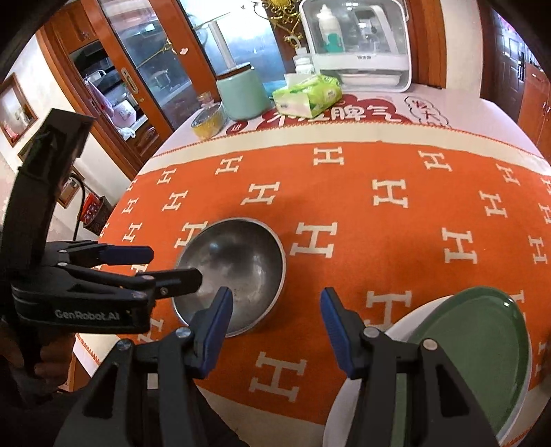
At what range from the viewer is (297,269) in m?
0.214

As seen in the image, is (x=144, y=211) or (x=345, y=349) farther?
(x=144, y=211)

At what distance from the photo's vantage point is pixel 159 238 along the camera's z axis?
0.305m

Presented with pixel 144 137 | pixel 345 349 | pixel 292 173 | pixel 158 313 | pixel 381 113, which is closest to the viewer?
pixel 345 349

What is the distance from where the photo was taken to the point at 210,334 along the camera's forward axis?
0.260 feet

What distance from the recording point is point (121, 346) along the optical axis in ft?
0.200

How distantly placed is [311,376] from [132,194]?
0.540 metres

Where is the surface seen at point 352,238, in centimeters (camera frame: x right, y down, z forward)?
(8.1, 0.2, 21.4)

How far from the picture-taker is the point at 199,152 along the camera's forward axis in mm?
429

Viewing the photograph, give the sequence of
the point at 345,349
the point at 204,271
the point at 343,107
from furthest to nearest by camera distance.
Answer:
the point at 343,107 → the point at 204,271 → the point at 345,349

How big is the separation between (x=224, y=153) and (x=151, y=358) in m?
0.394

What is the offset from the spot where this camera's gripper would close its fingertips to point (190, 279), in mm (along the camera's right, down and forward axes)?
(-62, -6, 10)

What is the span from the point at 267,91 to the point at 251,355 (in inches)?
22.38

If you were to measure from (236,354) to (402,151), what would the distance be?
350 mm

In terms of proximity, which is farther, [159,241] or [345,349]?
[159,241]

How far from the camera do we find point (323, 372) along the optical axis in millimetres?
152

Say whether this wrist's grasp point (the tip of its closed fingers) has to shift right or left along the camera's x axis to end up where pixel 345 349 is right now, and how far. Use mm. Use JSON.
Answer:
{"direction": "right", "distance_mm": 27}

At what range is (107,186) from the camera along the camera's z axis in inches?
45.99

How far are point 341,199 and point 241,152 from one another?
8.71 inches

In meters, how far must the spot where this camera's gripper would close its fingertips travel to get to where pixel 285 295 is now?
0.076

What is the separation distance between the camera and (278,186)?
289mm

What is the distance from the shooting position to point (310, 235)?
23.1cm

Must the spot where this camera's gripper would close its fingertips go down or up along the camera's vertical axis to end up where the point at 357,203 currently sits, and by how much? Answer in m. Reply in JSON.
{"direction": "up", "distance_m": 0.077}

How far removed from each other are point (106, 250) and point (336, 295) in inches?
7.58

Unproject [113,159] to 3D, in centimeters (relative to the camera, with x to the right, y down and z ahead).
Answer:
(-100.9, -48.4, 94.6)

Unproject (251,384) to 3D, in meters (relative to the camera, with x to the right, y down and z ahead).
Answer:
(-0.023, 0.137, 0.160)

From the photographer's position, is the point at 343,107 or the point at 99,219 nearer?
the point at 343,107
